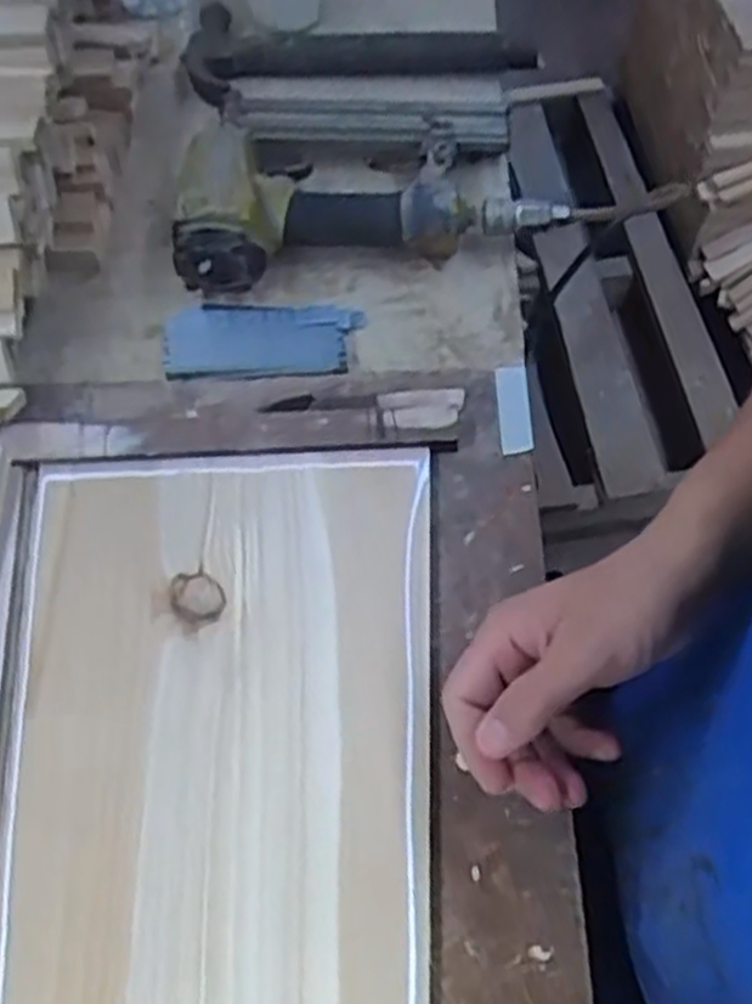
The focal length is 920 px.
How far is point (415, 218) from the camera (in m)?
0.623
